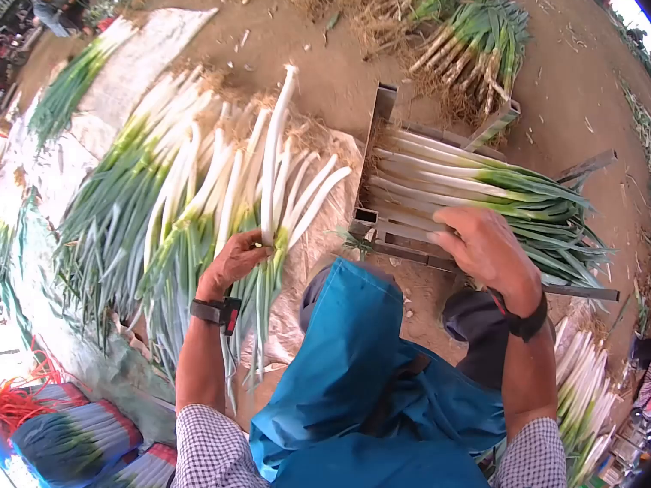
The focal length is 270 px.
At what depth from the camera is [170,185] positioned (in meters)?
0.641

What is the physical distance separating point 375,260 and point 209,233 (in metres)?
0.481

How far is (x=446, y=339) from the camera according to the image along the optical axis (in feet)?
2.462

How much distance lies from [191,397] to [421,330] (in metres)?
0.677

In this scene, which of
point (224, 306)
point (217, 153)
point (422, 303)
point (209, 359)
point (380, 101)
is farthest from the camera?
point (422, 303)

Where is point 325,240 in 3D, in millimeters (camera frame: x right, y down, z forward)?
(0, -11, 779)

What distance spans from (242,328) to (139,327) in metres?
0.439

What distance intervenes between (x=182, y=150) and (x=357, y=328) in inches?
27.30

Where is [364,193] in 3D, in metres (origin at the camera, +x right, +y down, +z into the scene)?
(0.083, -0.105, 0.543)

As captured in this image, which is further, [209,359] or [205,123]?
[205,123]

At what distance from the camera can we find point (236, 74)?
851mm

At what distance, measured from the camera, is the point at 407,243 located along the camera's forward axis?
77.5 centimetres

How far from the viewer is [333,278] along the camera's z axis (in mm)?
335

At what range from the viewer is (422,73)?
0.786 m

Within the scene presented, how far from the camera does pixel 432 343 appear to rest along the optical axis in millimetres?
761

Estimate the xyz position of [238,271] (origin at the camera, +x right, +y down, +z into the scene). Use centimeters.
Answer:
(-14.0, 4.5, 41.2)

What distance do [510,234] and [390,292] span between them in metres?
0.165

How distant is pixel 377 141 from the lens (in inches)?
20.43

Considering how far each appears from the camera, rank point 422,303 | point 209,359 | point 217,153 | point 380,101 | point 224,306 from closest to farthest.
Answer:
point 209,359 → point 224,306 → point 380,101 → point 217,153 → point 422,303

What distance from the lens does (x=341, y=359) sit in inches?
12.45

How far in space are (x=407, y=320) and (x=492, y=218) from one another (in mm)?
581

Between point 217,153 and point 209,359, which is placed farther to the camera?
point 217,153

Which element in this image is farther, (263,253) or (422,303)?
(422,303)
